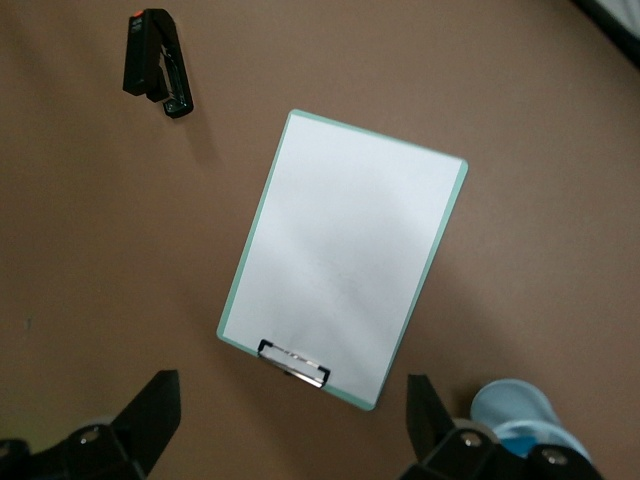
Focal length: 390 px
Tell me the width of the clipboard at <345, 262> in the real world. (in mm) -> 222 millimeters wide.
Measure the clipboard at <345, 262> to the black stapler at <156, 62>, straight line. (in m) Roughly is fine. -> Straight line: 0.33 meters.
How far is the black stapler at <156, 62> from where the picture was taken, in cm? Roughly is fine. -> The black stapler at <156, 62> sits about 46 centimeters away.
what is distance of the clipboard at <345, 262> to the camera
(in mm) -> About 462 millimeters from the camera.
